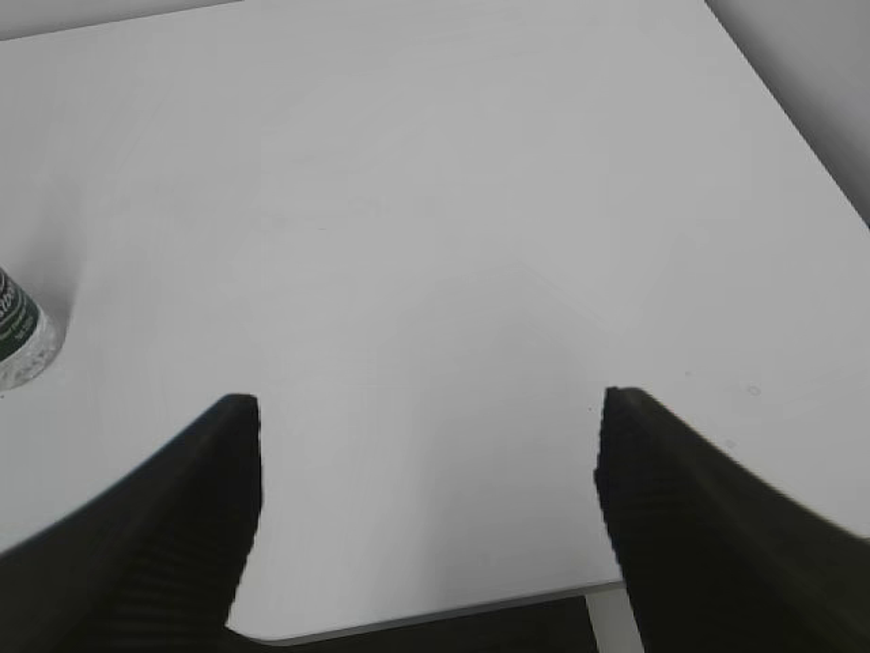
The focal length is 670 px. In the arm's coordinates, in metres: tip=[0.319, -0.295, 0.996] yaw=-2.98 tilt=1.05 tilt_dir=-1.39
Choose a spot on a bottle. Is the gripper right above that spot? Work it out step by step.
Bottle: at (29, 329)
Spot straight below the gripper: (446, 647)
Gap right in the image: about -0.239 m
Gap up in the image: about 0.173 m
Image right, in the arm's axes = (cos(yaw), sin(yaw)) = (cos(-2.98), sin(-2.98)) = (-0.987, -0.161)
Image up, in the arm's axes = (-sin(yaw), cos(yaw)) = (0.161, -0.987)
Move = gap right * image right + gap up * image up = -0.239 * (-0.987, -0.161) + 0.173 * (0.161, -0.987) = (0.264, -0.132) m
New position = tip + move = (0.319, -0.295) + (0.264, -0.132) = (0.583, -0.427) m
Distance to move = sqrt(0.264^2 + (-0.132)^2) = 0.295 m
Lined up (within 0.02 m)? 0.295 >= 0.02, so no
